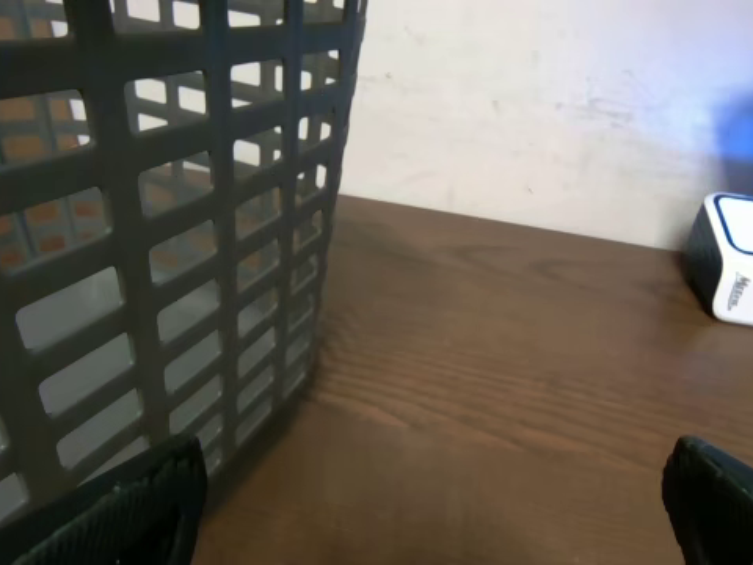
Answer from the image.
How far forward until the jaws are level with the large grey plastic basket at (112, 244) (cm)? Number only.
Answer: 4.7
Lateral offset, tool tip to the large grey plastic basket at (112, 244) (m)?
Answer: left: 0.080
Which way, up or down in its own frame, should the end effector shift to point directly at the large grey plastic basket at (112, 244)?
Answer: up
